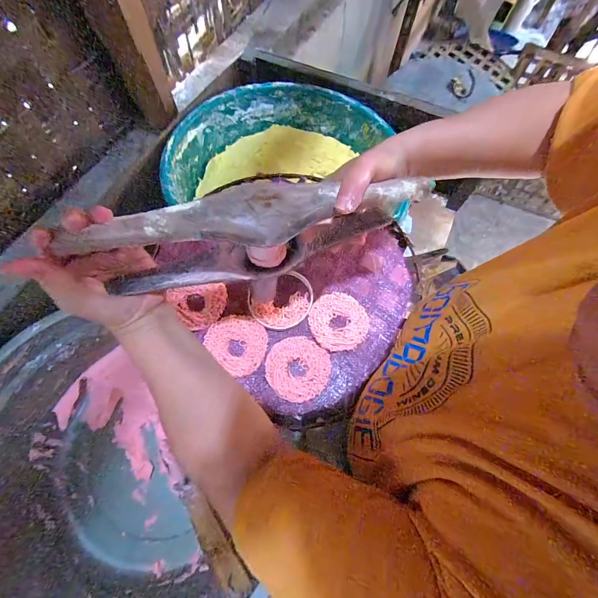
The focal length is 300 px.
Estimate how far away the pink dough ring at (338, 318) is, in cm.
40.4
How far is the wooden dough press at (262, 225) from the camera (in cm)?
28.6
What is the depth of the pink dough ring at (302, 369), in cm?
38.0
